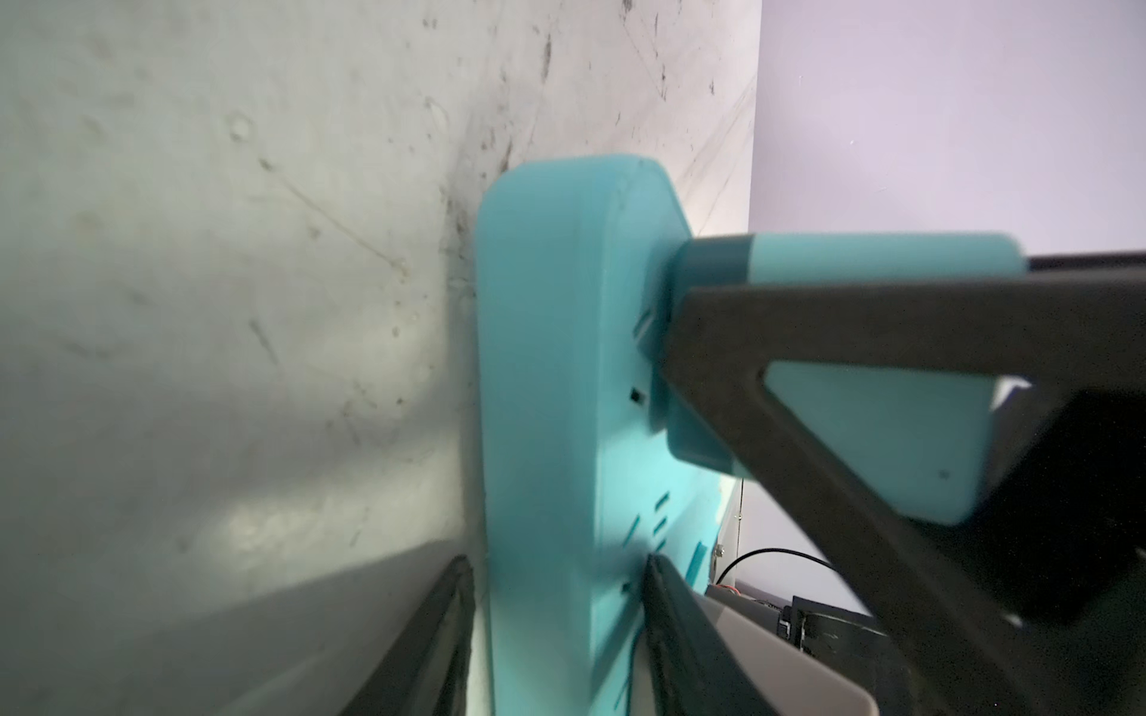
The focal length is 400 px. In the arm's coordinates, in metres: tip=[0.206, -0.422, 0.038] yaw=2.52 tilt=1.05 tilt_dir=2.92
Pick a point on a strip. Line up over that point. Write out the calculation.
Strip: pixel (545, 372)
Spot straight below the gripper: (560, 584)
Gap right in the picture ≈ -0.015 m
Gap up in the picture ≈ 0.050 m
Picture right, in the arm's axes = (cos(yaw), sin(yaw)) = (cos(2.52), sin(2.52)) = (-0.813, 0.582)
Picture up, in the arm's axes = (-sin(yaw), cos(yaw)) = (-0.582, -0.813)
Move = gap right * picture right + gap up * picture up = -0.015 * (-0.813, 0.582) + 0.050 * (-0.582, -0.813) = (-0.017, -0.049) m
New position = tip + move = (0.206, -0.422) + (-0.017, -0.049) = (0.189, -0.471) m
Length of the move = sqrt((-0.017)^2 + (-0.049)^2) = 0.052 m
Lined up already (within 0.02 m)? 0.052 >= 0.02, so no
